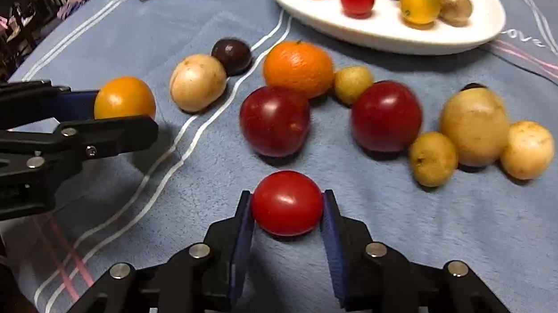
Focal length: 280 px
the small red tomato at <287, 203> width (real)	1.2 in.
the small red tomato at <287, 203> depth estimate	4.1 in.
